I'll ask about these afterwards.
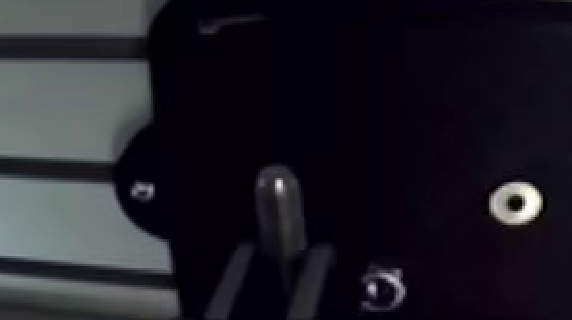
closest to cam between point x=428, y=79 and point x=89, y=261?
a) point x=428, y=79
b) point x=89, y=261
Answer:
a
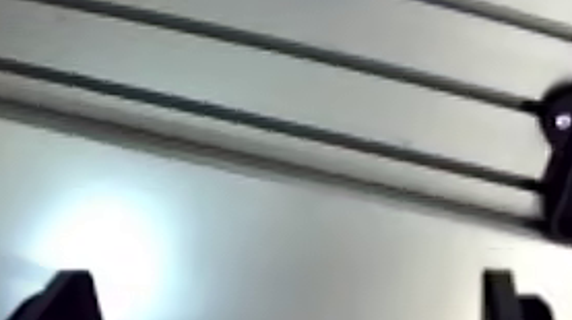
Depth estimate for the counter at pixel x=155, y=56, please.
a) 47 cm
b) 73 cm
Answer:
a
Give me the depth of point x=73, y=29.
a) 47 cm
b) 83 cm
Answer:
a
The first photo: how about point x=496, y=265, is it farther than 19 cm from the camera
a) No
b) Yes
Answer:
b
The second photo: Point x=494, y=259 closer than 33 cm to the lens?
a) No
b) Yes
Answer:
a
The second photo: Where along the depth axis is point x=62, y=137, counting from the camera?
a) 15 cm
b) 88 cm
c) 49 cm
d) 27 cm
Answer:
c
